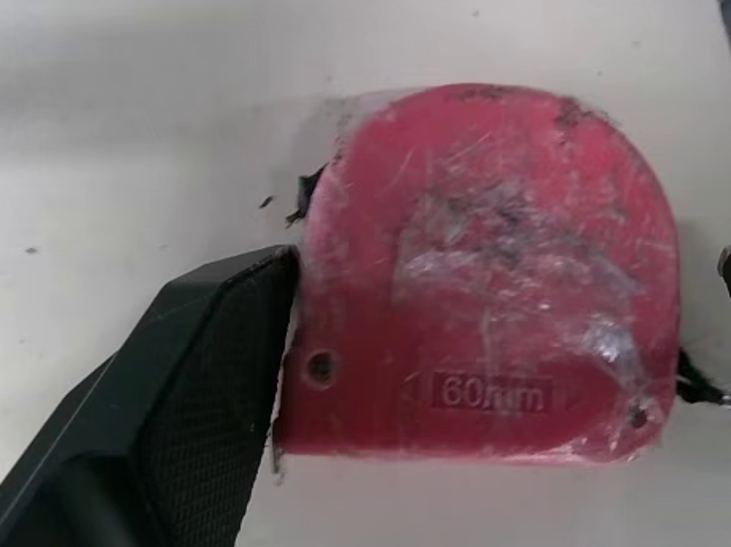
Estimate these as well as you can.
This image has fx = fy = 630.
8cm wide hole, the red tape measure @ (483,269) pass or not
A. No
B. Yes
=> B
